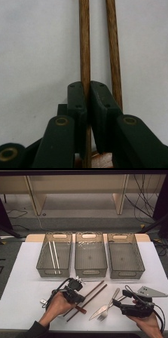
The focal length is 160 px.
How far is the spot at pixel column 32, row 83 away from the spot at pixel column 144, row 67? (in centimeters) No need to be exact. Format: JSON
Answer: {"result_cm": 9}
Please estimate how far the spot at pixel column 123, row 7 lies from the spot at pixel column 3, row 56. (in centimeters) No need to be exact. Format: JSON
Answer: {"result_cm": 10}
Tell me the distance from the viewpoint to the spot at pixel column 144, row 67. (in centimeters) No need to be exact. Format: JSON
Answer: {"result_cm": 14}
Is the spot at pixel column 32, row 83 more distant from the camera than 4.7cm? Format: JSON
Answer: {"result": true}
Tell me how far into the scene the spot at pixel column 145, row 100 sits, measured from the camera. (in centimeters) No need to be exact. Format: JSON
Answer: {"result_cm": 13}
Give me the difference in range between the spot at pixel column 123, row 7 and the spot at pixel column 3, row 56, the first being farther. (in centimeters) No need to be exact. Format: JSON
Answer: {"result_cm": 3}
